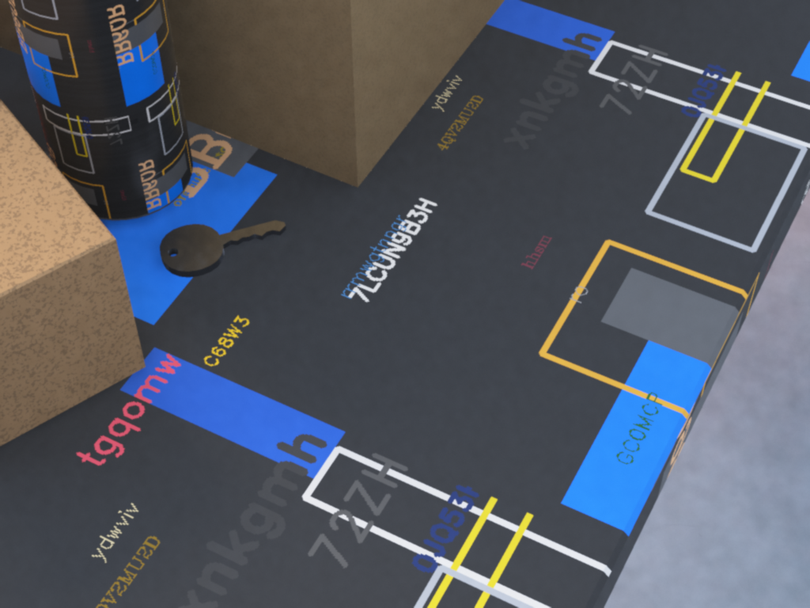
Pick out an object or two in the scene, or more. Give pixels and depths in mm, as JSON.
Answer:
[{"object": "key", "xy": [206, 246], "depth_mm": 545}]

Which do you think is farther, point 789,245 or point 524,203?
point 789,245

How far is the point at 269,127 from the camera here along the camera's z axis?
1.870ft

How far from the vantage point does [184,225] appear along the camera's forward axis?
0.556 m

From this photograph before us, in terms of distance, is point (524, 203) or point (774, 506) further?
point (774, 506)

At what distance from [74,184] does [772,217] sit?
26.6 centimetres

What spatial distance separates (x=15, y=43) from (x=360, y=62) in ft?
0.578

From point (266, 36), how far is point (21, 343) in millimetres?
149

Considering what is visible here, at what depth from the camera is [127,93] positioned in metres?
0.507

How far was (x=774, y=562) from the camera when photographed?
1.389 meters

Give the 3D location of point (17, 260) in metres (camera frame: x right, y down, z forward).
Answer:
(-0.122, -0.014, 0.453)

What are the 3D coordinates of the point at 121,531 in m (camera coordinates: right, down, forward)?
(-0.092, 0.074, 0.470)

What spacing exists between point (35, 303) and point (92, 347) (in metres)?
0.036

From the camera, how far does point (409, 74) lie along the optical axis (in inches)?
22.56

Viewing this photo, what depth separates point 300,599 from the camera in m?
0.454

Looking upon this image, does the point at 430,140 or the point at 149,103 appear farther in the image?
the point at 430,140

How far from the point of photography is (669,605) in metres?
1.360

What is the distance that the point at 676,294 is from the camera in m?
0.534
